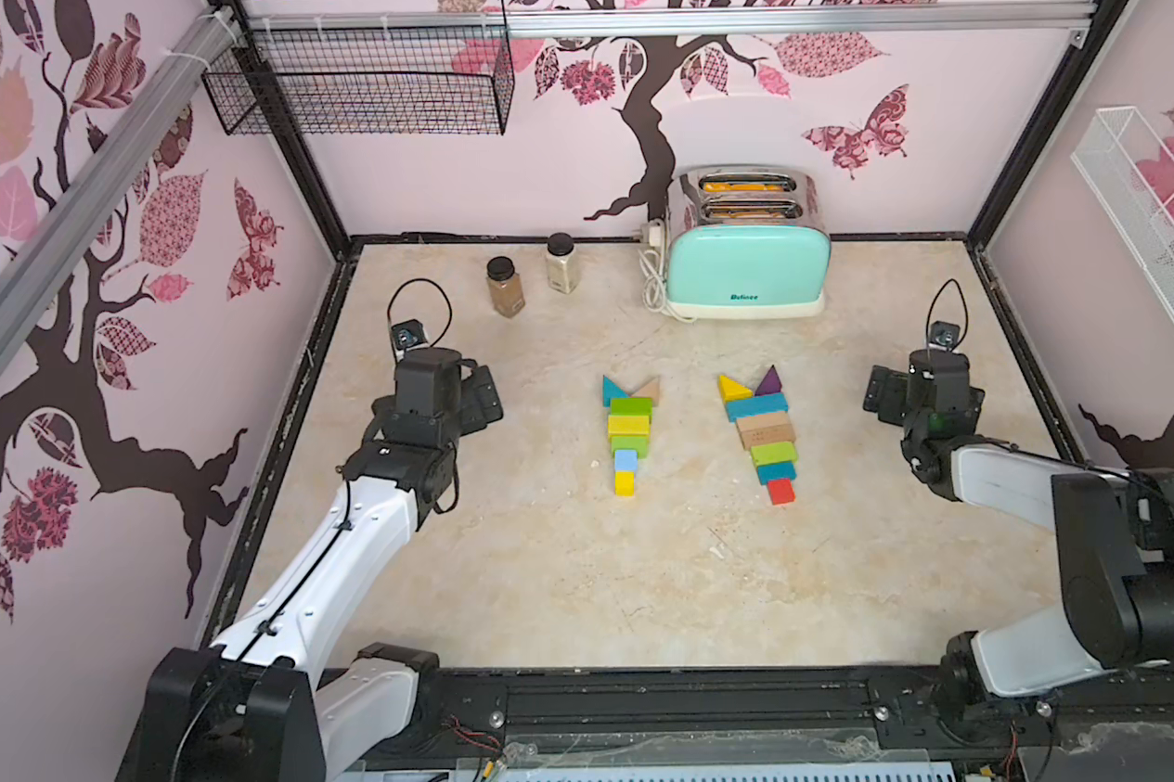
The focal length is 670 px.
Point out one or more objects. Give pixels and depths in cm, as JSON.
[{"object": "natural wood block", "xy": [778, 422], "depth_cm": 99.2}, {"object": "green block", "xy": [619, 408], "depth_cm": 101.6}, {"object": "purple triangular block", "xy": [769, 385], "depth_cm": 101.1}, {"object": "red cube", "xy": [781, 492], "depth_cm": 92.7}, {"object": "yellow triangular block", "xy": [728, 390], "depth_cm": 100.8}, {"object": "teal triangular block", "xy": [611, 391], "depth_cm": 102.0}]
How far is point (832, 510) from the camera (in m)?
0.916
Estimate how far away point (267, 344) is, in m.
1.015
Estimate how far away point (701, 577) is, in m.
0.861
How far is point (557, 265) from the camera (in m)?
1.113
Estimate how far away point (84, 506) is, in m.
0.687
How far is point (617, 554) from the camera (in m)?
0.880
